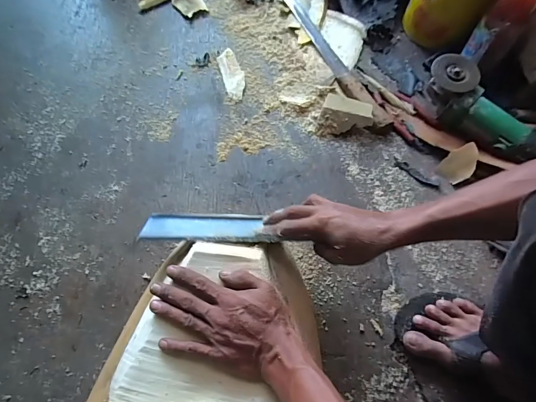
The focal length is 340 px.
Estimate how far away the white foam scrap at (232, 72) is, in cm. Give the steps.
Edges: (224, 49), (240, 100)
Real size: about 11.1 cm
Size in pixels = sqrt((240 - 224)^2 + (100 - 49)^2) = 53 px
Distance = focal length * real size / size in pixels = 340 * 11.1 / 53 = 71.2 cm
